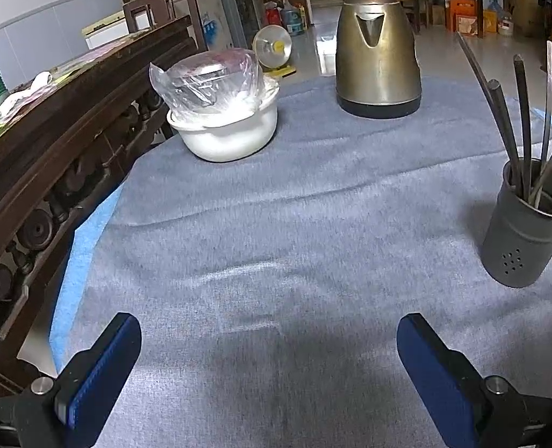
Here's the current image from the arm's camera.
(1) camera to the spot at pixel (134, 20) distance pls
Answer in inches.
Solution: About 50.3 in.
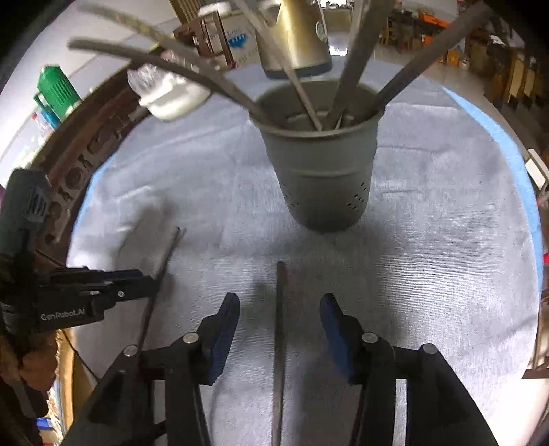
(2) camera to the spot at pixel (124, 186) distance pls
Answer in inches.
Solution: About 11.6 in.
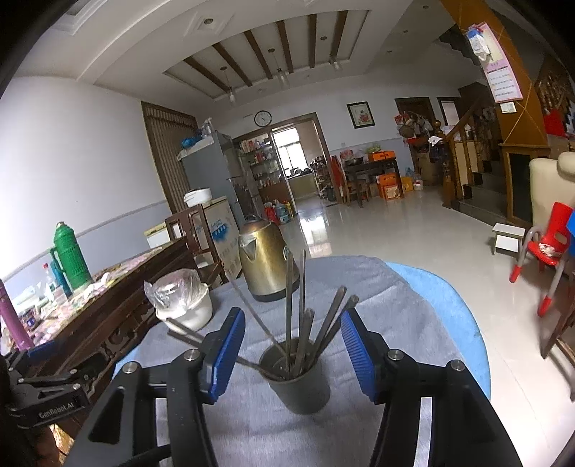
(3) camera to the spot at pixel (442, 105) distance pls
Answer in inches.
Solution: About 131.5 in.
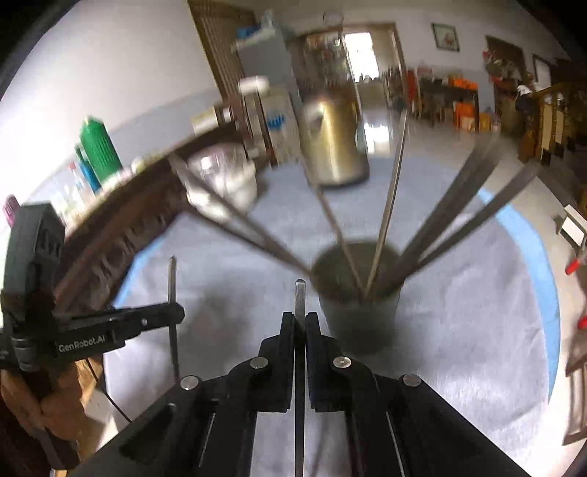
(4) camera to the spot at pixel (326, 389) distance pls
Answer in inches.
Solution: About 2.8 in.
